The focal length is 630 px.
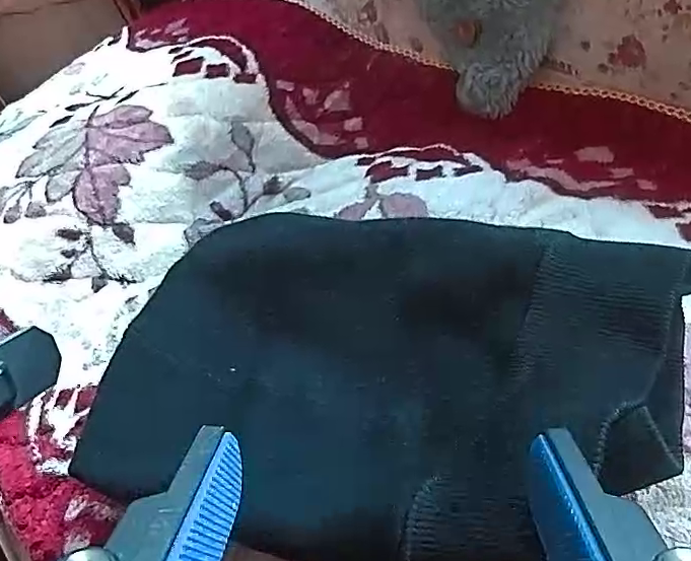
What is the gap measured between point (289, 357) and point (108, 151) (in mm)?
363

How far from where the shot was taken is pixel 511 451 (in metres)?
0.17

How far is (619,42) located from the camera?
1.406 feet

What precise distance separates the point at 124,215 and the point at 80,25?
1.06 meters

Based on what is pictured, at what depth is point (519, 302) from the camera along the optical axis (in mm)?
212

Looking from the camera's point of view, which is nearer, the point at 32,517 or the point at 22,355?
the point at 22,355

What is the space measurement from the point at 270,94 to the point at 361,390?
410 millimetres

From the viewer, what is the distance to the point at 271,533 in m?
0.19

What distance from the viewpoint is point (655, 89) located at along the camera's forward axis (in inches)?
16.51

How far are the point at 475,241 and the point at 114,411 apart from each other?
0.551 feet

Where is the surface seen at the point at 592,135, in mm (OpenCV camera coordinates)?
(183, -109, 432)

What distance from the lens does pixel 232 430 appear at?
23.8 centimetres

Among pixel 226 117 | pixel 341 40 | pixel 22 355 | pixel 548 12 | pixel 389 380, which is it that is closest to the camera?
pixel 22 355

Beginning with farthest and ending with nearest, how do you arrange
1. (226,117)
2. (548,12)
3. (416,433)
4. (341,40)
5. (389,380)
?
(341,40) → (226,117) → (548,12) → (389,380) → (416,433)

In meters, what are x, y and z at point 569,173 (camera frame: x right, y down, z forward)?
(0.150, -0.072, 0.398)

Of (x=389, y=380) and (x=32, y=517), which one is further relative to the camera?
(x=32, y=517)

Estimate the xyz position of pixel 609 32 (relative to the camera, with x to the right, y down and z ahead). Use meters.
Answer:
(0.206, -0.196, 0.434)

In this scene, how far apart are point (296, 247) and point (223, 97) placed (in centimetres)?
33.1

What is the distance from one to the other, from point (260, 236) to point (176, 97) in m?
0.33

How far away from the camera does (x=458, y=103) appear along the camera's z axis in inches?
20.67

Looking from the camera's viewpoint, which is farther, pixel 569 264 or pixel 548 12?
pixel 548 12

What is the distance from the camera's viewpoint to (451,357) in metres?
0.22

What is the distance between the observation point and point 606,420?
15.9cm
